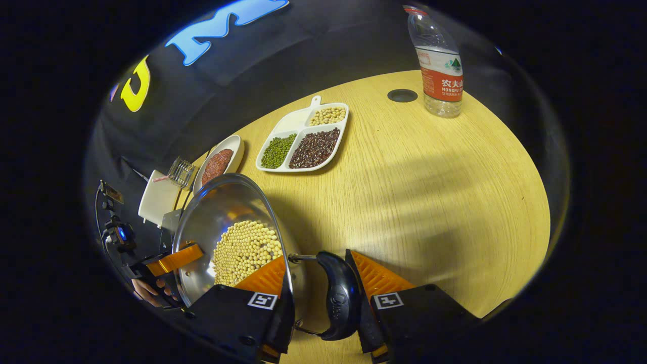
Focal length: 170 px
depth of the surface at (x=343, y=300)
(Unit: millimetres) roughly 69 millimetres
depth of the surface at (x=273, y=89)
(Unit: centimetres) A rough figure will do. roughly 36 centimetres
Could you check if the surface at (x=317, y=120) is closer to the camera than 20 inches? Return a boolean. true
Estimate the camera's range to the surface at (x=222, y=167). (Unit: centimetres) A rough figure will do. roughly 34 centimetres
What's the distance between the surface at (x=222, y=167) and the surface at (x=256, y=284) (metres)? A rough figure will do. roughly 0.35 metres
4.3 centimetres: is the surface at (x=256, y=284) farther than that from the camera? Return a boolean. true
